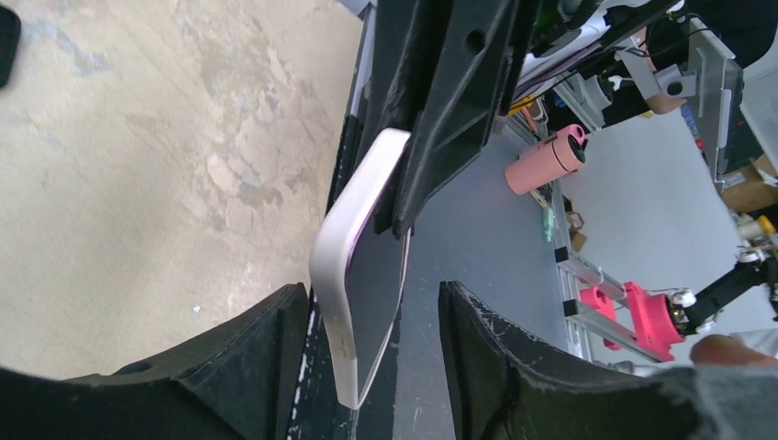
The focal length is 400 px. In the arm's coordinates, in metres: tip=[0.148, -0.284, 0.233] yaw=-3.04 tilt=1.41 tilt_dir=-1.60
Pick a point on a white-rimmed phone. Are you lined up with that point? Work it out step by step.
White-rimmed phone: at (358, 256)
Where the gripper would land if lowered vertically: (374, 290)
Error right in the picture ~ -0.020 m
Error up in the picture ~ 0.001 m
Picture right, in the arm's axes = (cos(yaw), sin(yaw)) = (cos(-3.04), sin(-3.04)) = (-0.995, -0.101)
Picture up, in the arm's axes = (-sin(yaw), cos(yaw)) = (0.101, -0.995)
Move = error right * picture right + error up * picture up = -0.020 * (-0.995, -0.101) + 0.001 * (0.101, -0.995) = (0.020, 0.001) m
Goal = tip + move = (0.148, -0.284) + (0.020, 0.001) = (0.168, -0.283) m
Distance to move = sqrt(0.020**2 + 0.001**2) = 0.02002 m
Lined up (within 0.02 m)? 0.02002 >= 0.02, so no
